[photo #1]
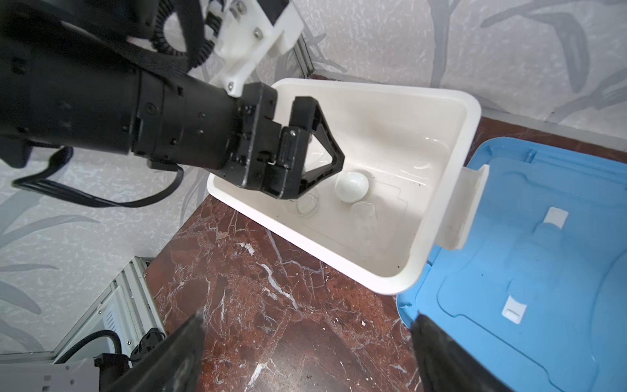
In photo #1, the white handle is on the right.
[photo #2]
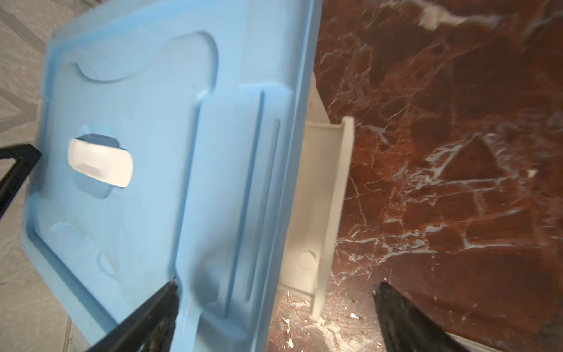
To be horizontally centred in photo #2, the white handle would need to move right.
